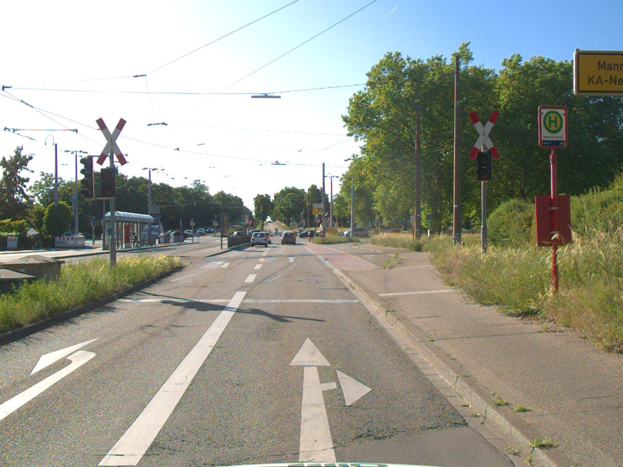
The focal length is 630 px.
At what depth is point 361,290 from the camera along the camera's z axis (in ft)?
51.7

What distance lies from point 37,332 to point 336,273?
1329 centimetres

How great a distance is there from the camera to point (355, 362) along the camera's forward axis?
727cm

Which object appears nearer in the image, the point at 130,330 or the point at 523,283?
the point at 130,330

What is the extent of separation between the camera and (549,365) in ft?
20.7

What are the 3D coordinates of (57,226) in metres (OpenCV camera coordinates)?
(-26.62, -0.69, 65.74)

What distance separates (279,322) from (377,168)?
149 ft

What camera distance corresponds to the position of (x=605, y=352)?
6699 millimetres

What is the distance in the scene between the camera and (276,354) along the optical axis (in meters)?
7.82

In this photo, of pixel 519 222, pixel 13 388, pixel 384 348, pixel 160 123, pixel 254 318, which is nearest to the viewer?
pixel 13 388

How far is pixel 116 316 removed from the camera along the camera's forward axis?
11.1 meters

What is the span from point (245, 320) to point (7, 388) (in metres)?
5.02

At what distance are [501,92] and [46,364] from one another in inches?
2284

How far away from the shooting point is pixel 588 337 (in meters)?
7.56

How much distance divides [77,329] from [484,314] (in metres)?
6.30

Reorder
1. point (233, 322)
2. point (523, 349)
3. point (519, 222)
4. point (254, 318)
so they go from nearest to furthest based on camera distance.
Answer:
point (523, 349)
point (233, 322)
point (254, 318)
point (519, 222)

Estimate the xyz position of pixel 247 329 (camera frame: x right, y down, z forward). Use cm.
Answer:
(-97, 140, 964)

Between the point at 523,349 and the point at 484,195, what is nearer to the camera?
the point at 523,349

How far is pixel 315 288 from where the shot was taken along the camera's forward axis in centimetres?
1622

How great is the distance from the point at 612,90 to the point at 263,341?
6052mm

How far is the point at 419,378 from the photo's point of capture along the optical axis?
6510mm

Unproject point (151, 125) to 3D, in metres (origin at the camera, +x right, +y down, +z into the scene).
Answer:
(-6.33, -4.09, 24.80)

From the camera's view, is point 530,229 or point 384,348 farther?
point 530,229
